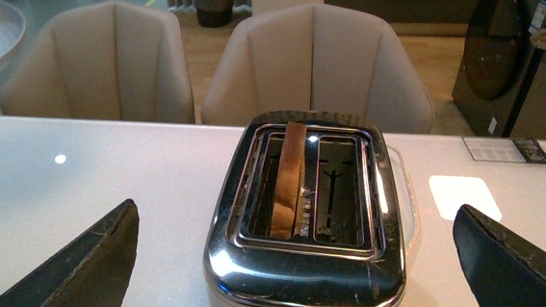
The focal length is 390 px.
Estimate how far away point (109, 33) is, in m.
0.967
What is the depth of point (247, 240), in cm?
29.2
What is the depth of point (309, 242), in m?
0.289
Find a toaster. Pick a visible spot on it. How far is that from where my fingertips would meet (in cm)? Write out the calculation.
Where the fingertips would meet: at (293, 215), depth ≈ 10.0 cm
Toaster: at (312, 286), depth ≈ 25.9 cm
Ahead = object depth - fingertip depth = 25.9 - 10.0 = 15.9 cm
Right of the fingertips ≈ 2.5 cm
Down from the fingertips ≈ 8.4 cm
Distance = √(ahead² + right² + down²) = √(15.9² + 2.5² + 8.4²) = 18.2 cm
